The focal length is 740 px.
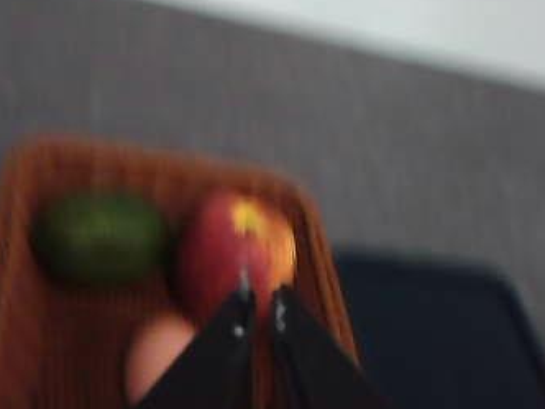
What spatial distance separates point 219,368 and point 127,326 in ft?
1.178

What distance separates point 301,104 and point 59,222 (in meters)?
0.337

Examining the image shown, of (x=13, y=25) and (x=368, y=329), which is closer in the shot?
(x=368, y=329)

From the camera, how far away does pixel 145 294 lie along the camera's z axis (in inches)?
18.29

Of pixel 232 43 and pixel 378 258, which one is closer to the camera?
pixel 378 258

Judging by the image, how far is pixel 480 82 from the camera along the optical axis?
2.878 feet

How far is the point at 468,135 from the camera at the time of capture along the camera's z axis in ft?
2.539

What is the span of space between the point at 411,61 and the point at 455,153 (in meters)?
0.167

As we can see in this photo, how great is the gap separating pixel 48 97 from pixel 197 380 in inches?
20.54

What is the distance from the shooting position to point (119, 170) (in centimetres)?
46.5

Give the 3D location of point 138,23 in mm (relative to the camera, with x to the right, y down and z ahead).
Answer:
(-129, -173, 703)

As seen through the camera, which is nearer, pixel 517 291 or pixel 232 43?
pixel 517 291

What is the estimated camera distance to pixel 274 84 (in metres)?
0.711

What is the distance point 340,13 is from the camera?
31.69 inches

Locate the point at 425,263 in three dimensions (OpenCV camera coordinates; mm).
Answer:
(121, 46, 595)

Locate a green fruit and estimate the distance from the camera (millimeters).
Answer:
(102,240), 419 millimeters

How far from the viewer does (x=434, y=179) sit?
2.267 ft

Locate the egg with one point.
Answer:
(161, 357)

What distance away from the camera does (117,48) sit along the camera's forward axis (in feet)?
2.165
